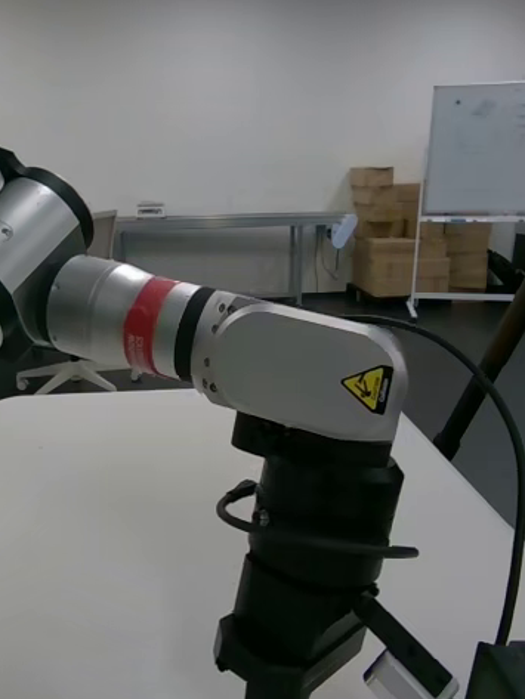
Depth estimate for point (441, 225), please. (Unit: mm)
5061 millimetres.
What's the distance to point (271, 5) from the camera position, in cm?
504.3 centimetres.
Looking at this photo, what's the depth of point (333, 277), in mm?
5634 millimetres.
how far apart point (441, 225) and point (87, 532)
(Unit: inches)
192.2 inches.
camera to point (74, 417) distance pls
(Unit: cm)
99.9 centimetres.
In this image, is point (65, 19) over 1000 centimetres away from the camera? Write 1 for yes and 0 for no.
0
